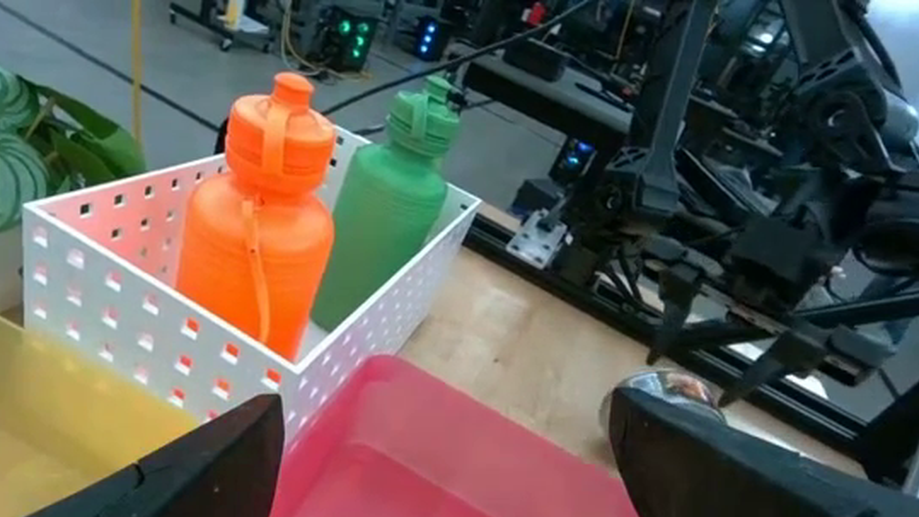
Input: you're the gripper. is the tray at (425, 497) less than 10 centimeters from your fingertips?
Output: No
